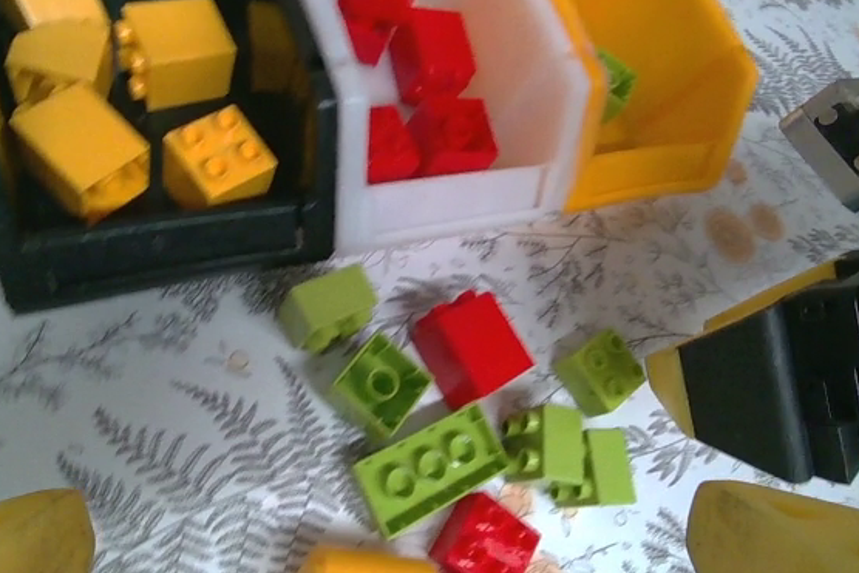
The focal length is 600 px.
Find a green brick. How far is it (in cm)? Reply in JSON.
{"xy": [419, 476], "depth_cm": 24.7}
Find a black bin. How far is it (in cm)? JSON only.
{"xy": [54, 261], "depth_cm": 20.1}
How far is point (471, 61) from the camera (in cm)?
31.1
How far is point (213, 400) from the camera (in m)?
0.242
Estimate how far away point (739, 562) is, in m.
0.082
